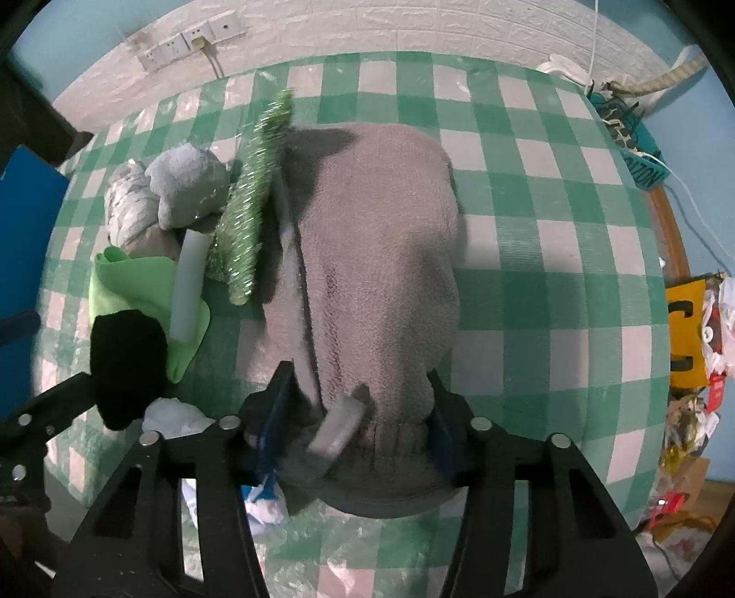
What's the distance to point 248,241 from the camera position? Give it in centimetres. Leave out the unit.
11.3
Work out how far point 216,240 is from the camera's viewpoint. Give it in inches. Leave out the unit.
6.0
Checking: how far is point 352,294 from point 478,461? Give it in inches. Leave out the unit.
2.8
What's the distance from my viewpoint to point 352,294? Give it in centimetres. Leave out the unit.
10.5
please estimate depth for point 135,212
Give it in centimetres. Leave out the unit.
13.7
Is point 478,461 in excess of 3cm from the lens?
Yep.
